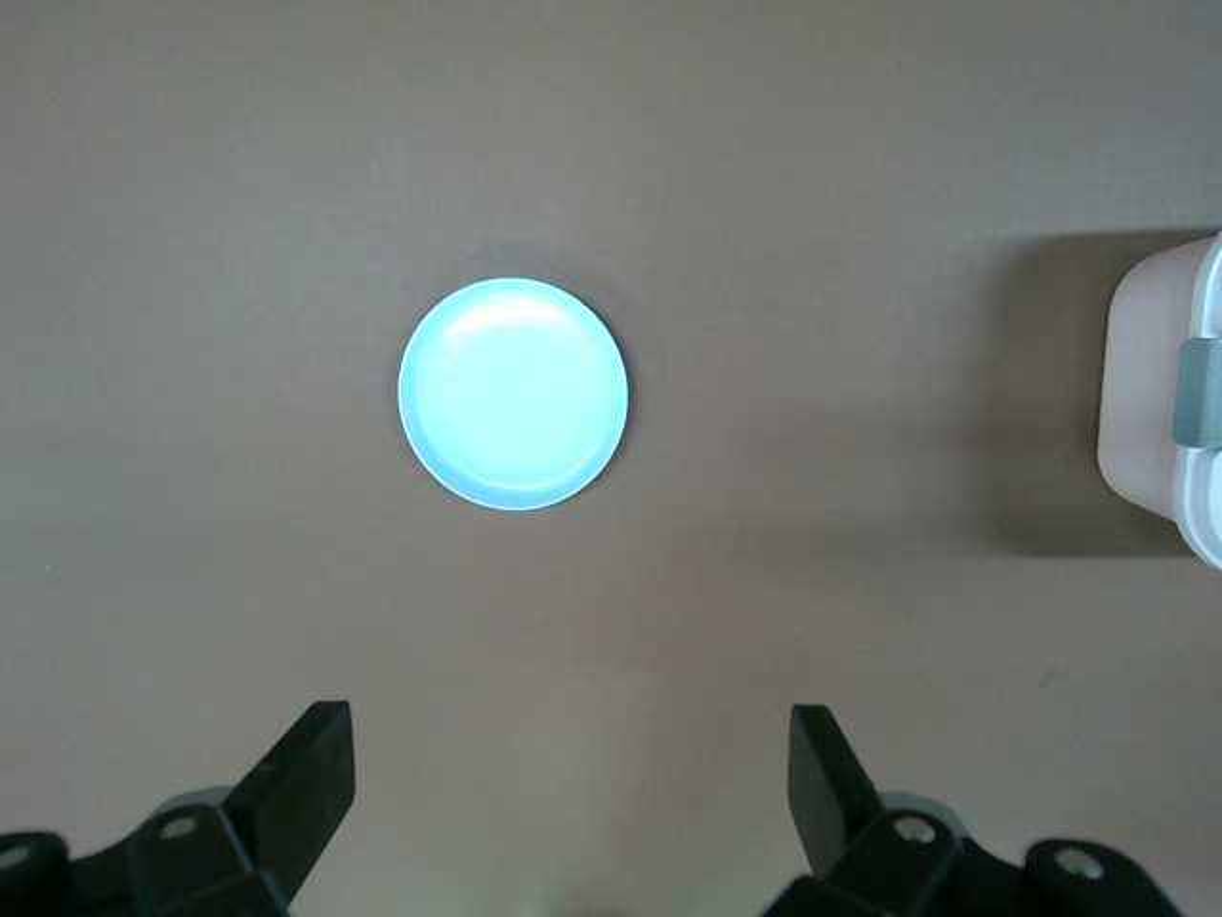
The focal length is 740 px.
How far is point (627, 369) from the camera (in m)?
0.60
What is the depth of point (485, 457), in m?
0.61
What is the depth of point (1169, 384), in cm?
47.2
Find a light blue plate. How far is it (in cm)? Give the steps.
Pixel: (510, 394)
Edges: (513, 277), (513, 511)
Size in pixels = 511 - 277 = 234 px
Real size ≈ 18.6 cm
Depth = focal length × real size / size in pixels = 740 × 18.6 / 234 = 58.8 cm
